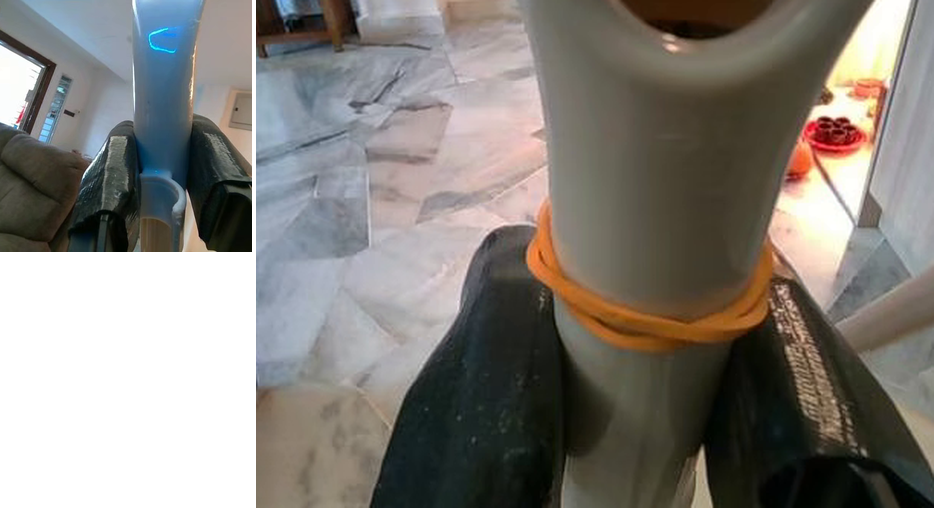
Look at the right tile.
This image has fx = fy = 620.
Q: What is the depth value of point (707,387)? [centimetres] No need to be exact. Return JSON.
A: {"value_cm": 7}
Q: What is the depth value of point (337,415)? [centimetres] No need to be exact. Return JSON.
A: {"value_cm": 100}
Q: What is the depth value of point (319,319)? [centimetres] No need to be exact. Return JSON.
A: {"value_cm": 118}
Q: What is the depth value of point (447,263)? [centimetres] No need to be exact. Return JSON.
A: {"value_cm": 128}
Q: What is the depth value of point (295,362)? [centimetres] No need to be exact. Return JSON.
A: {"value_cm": 110}
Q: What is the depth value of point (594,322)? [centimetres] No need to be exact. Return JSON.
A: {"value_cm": 6}
